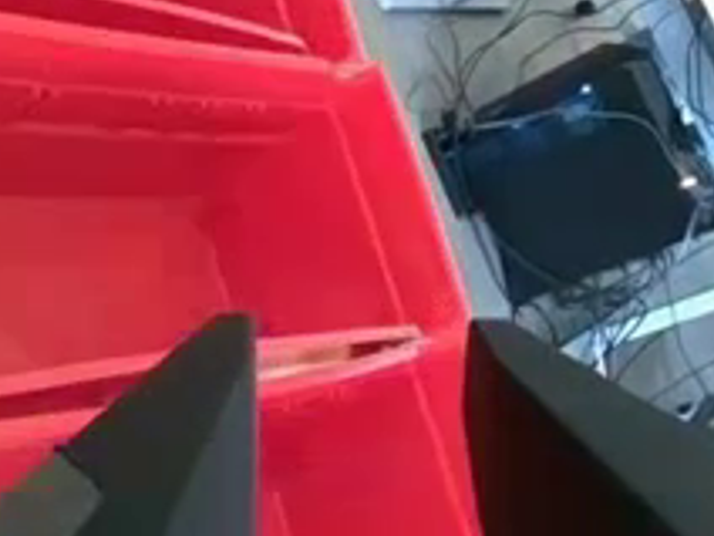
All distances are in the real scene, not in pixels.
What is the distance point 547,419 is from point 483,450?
0.017m

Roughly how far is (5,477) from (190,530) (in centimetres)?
21.8

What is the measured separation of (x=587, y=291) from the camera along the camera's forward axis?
2.858 metres

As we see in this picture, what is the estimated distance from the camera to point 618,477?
7.5cm

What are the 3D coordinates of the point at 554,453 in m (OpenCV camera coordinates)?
(0.014, 0.014, 0.084)

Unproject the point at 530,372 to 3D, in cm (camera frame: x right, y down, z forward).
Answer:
(1.4, 0.8, 9.3)

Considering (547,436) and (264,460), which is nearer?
(547,436)

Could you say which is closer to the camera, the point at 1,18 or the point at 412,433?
the point at 1,18

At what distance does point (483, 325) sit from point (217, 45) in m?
0.270

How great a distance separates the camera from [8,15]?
0.298 m

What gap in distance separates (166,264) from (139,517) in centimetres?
37.7

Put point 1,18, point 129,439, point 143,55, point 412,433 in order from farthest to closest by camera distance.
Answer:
point 412,433, point 143,55, point 1,18, point 129,439

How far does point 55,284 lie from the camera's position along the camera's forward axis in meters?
0.391

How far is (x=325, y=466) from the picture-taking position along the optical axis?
1.347ft

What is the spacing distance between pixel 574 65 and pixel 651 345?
0.858m

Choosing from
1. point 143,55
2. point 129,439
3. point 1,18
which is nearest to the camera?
point 129,439

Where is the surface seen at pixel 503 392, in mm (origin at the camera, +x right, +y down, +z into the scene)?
(12, 10, 94)

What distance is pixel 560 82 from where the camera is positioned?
2.644 metres

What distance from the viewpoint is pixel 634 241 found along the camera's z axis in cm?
254.8

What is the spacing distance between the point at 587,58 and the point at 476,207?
448 mm

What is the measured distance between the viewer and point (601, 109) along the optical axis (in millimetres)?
2546

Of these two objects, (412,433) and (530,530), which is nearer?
(530,530)

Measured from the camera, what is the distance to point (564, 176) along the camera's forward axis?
2613 mm
